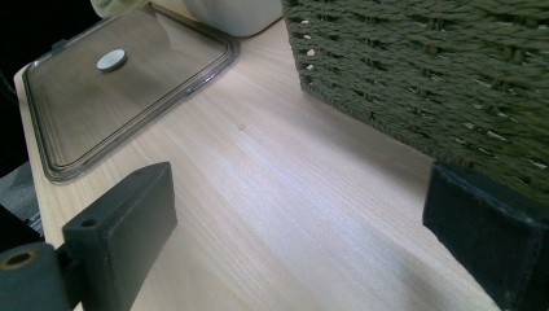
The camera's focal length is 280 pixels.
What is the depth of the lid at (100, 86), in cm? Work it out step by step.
Actual size: about 20.1 cm
Edges: (36, 133), (191, 21)
Size in the image = sqrt((191 - 36)^2 + (133 - 21)^2) = 191 px
Distance = focal length * actual size / size in the image = 280 * 20.1 / 191 = 29.5 cm
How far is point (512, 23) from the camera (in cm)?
8.6
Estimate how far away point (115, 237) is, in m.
0.062
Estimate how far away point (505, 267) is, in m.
0.066
